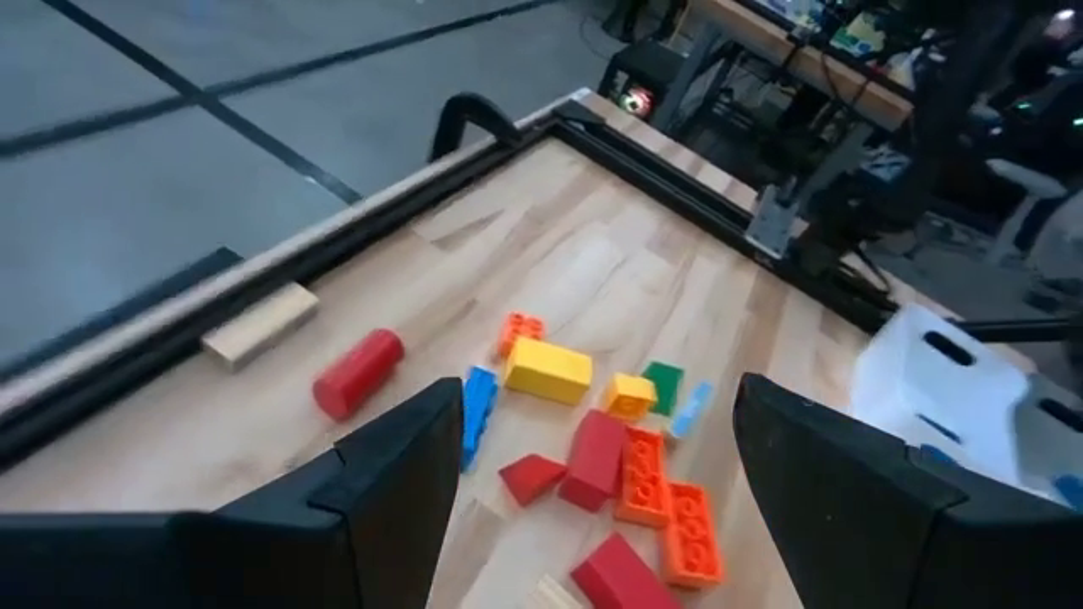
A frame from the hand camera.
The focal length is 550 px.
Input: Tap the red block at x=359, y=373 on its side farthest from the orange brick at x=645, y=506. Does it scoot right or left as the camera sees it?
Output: right
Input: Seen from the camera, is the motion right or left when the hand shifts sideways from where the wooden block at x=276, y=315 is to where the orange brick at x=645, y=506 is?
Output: right
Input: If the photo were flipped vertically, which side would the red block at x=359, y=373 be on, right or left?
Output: left
